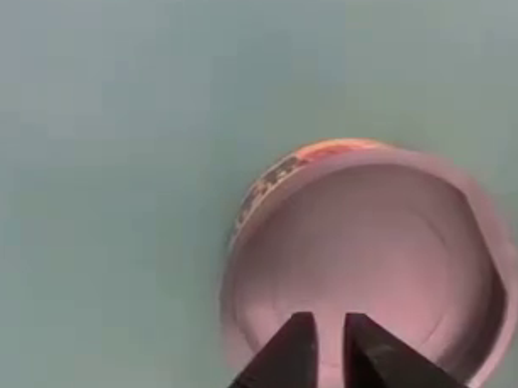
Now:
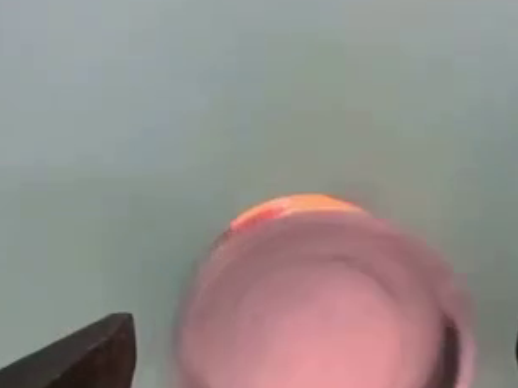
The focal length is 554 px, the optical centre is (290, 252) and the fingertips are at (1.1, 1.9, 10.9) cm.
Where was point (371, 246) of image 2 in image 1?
[425, 188]
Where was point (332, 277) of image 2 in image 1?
[384, 216]
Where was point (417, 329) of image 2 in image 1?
[466, 274]
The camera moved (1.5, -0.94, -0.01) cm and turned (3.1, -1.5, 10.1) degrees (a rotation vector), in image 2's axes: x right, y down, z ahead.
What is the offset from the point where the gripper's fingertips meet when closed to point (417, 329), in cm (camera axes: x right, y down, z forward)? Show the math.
In image 1: (466, 274)
Lens distortion: small
Without the rotation = (466, 274) rotated by (-3.1, 1.5, -10.1) degrees = (486, 271)
Disparity in x = 486 - 417 = 69 px
Pixels from centre = 486 - 290 = 196 px
Depth = (focal length × move right - pixels from centre × move ahead) / disparity = (554 × 1.5 - 196 × (-0.01)) / 69 = (831 - (-1.96)) / 69 = 832.96 / 69 = 12.1 cm
Right of the camera = (x - centre x) × depth / focal length = (417 - 290) × 12.1 / 554 = 2.8 cm
Down from the camera = (y - centre y) × depth / focal length = (329 - 252) × 12.1 / 554 = 1.7 cm
From the fingertips = (right, down, depth) - fingertips = (2.8, 1.7, 12.1) - (1.1, 1.9, 10.9) = (1.7, -0.2, 1.2) cm
Between the fingers? maybe
